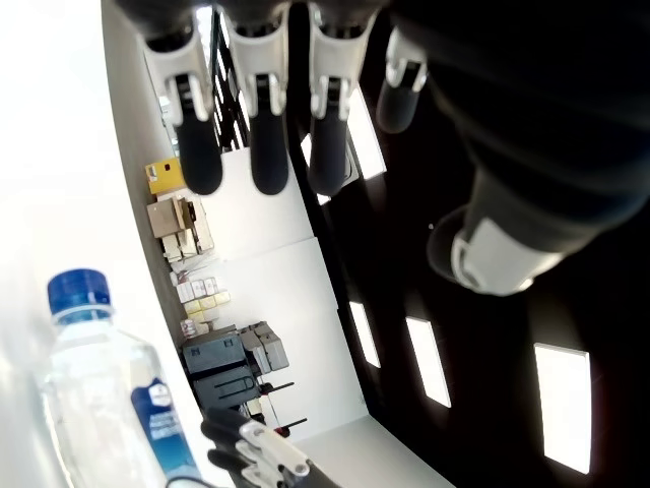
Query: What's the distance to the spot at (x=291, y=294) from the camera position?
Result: ~5.58 metres
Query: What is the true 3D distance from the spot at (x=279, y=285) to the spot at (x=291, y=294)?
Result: ~0.20 metres
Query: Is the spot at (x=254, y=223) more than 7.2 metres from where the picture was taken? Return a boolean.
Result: False
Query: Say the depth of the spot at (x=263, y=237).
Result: ~5.52 metres
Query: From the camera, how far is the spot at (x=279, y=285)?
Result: ~5.55 metres
